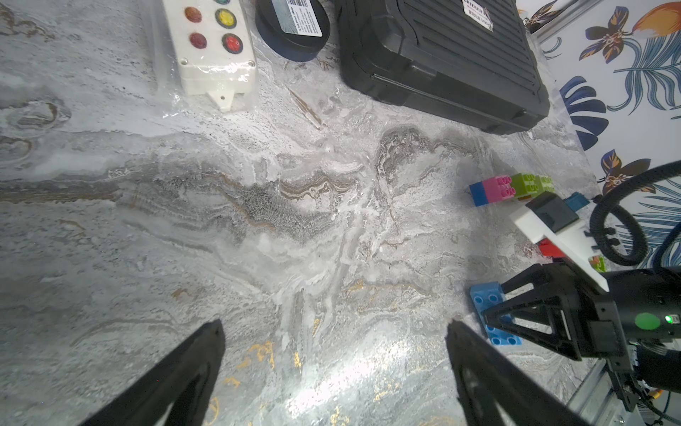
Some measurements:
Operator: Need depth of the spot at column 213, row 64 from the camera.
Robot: 18.2 centimeters
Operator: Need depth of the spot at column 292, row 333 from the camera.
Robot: 19.4 centimeters
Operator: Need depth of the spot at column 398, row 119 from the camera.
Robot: 31.8 centimeters
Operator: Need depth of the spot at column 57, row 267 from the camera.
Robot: 14.3 centimeters
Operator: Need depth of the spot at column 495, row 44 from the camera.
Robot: 33.8 centimeters
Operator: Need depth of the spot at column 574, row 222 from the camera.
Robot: 24.0 centimeters
